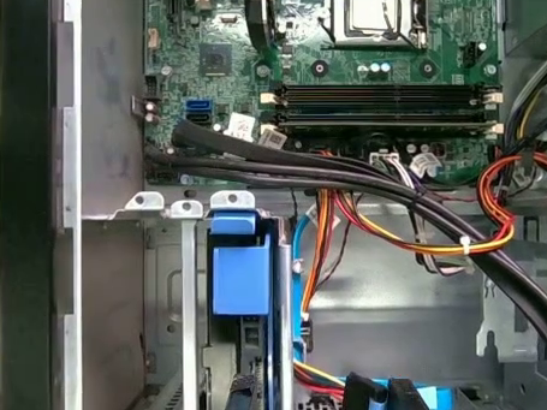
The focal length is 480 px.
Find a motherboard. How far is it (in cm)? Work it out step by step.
Pixel: (304, 31)
Endpoints: (146, 47), (498, 47)
Span in the image = 498 - 146 = 352 px
Real span ≈ 24.4 cm
Depth = focal length · real span / span in the image = 480 · 24.4 / 352 = 33.3 cm
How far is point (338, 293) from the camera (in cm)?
34.1
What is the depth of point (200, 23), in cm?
32.7
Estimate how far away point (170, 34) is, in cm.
32.7
